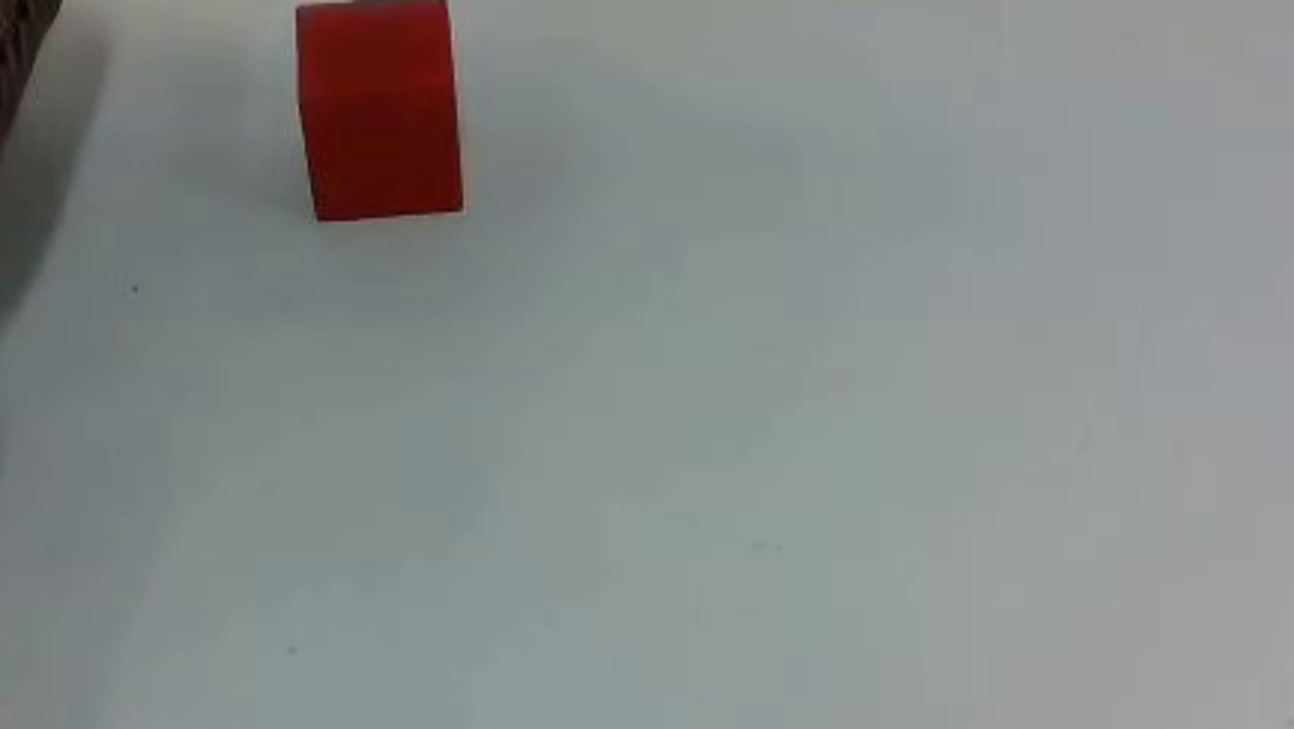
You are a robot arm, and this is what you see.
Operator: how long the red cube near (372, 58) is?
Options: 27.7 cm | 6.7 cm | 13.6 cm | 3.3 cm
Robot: 6.7 cm
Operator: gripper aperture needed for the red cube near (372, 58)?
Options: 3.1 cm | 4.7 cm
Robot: 4.7 cm
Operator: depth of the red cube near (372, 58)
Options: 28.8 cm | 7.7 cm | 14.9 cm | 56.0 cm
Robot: 56.0 cm
